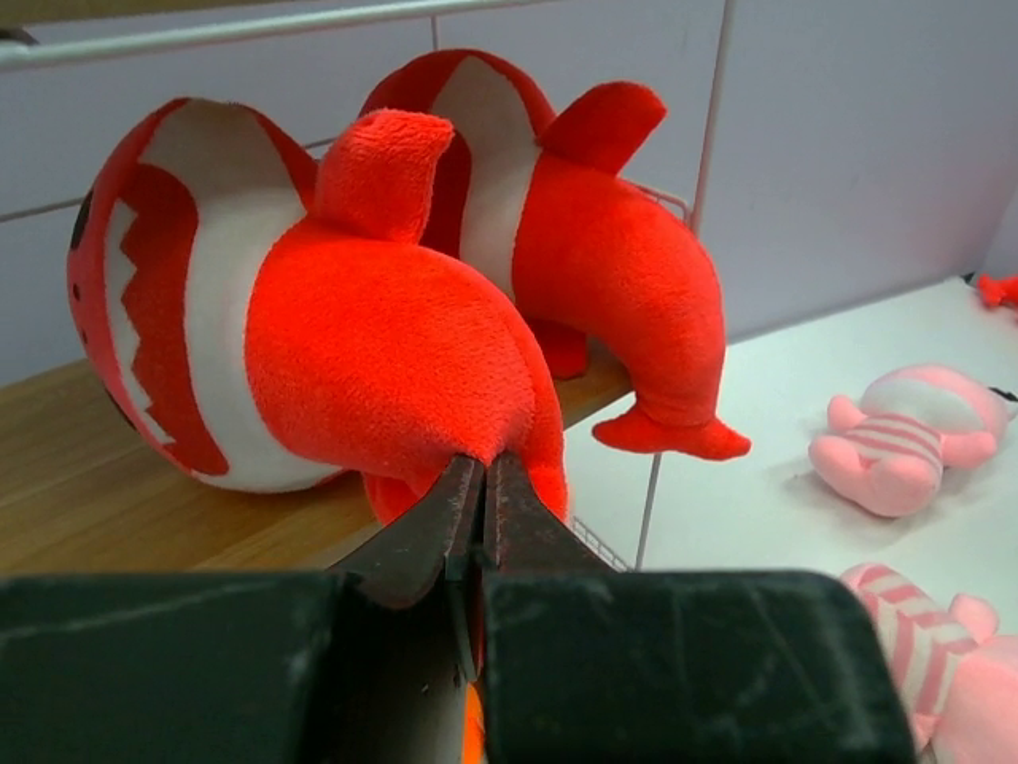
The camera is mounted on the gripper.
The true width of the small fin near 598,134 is 34 mm.
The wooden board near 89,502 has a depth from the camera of 234 mm.
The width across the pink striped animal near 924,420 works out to 154 mm.
